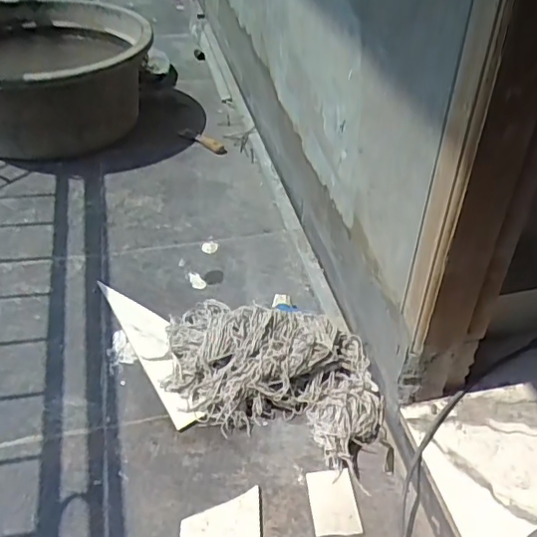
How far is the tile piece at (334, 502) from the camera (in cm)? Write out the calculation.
Endpoints: (328, 470), (339, 535)
Actual size ≈ 8.6 cm
Size in pixels = sqrt((339 - 328)^2 + (535 - 470)^2) = 66 px
Focal length ≈ 570 px
Distance = focal length * actual size / size in pixels = 570 * 8.6 / 66 = 74.3 cm
